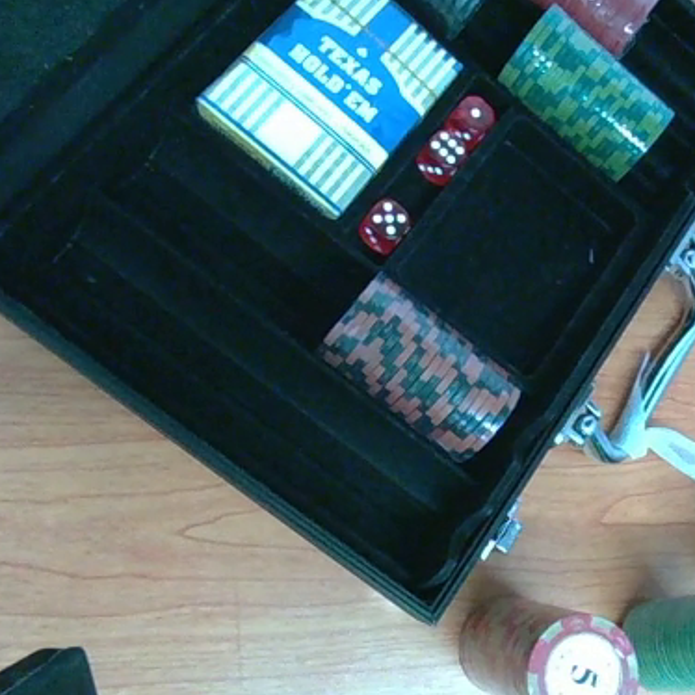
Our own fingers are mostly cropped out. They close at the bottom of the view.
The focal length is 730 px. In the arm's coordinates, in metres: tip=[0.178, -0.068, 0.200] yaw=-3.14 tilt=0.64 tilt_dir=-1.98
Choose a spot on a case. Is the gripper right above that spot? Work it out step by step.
Case: at (17, 121)
Where the gripper would land: (284, 589)
Offset right in the picture ≈ -0.095 m
Offset up in the picture ≈ 0.153 m
Picture right, in the arm's axes = (cos(yaw), sin(yaw)) = (cos(-3.14), sin(-3.14)) = (-1.000, -0.002)
Picture up, in the arm's axes = (-sin(yaw), cos(yaw)) = (0.002, -1.000)
Move = offset right · picture right + offset up · picture up = -0.095 · (-1.000, -0.002) + 0.153 · (0.002, -1.000) = (0.095, -0.153) m
Goal = tip + move = (0.178, -0.068) + (0.095, -0.153) = (0.273, -0.221) m
Distance to move = √(0.095² + (-0.153)²) = 0.180 m
Lined up (within 0.02 m)? 0.180 ≥ 0.02, so no
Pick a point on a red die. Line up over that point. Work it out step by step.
Red die: at (385, 223)
Where the gripper would land: (284, 589)
Offset right in the picture ≈ 0.033 m
Offset up in the picture ≈ 0.143 m
Picture right, in the arm's axes = (cos(yaw), sin(yaw)) = (cos(-3.14), sin(-3.14)) = (-1.000, -0.002)
Picture up, in the arm's axes = (-sin(yaw), cos(yaw)) = (0.002, -1.000)
Move = offset right · picture right + offset up · picture up = 0.033 · (-1.000, -0.002) + 0.143 · (0.002, -1.000) = (-0.033, -0.143) m
Goal = tip + move = (0.178, -0.068) + (-0.033, -0.143) = (0.145, -0.211) m
Distance to move = √((-0.033)² + (-0.143)²) = 0.147 m
Lined up already (within 0.02 m)? 0.147 ≥ 0.02, so no
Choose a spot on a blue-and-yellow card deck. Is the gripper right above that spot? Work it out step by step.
Blue-and-yellow card deck: at (324, 97)
Where the gripper would land: (284, 589)
Offset right in the picture ≈ 0.006 m
Offset up in the picture ≈ 0.187 m
Picture right, in the arm's axes = (cos(yaw), sin(yaw)) = (cos(-3.14), sin(-3.14)) = (-1.000, -0.002)
Picture up, in the arm's axes = (-sin(yaw), cos(yaw)) = (0.002, -1.000)
Move = offset right · picture right + offset up · picture up = 0.006 · (-1.000, -0.002) + 0.187 · (0.002, -1.000) = (-0.006, -0.187) m
Goal = tip + move = (0.178, -0.068) + (-0.006, -0.187) = (0.172, -0.255) m
Distance to move = √((-0.006)² + (-0.187)²) = 0.187 m
Lined up (within 0.02 m)? 0.187 ≥ 0.02, so no
